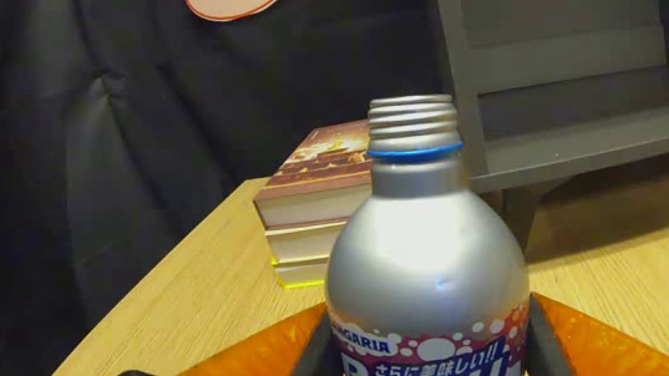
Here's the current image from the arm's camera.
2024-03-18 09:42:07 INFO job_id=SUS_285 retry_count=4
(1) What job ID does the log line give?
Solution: The job ID in the log line is SUS_285.
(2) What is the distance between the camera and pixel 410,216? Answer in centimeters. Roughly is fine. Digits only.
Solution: 11
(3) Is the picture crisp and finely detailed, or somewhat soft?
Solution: The picture is somewhat soft and grainy, though the main objects are still easy to make out.
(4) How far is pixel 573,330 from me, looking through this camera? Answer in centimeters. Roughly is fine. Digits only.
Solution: 11
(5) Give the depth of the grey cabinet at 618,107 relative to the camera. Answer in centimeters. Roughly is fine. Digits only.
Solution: 34
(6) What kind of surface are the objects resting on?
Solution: A light wooden tabletop
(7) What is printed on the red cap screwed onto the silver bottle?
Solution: The silver bottle has no cap on it; its threaded neck is bare, with a blue ring below the threads.
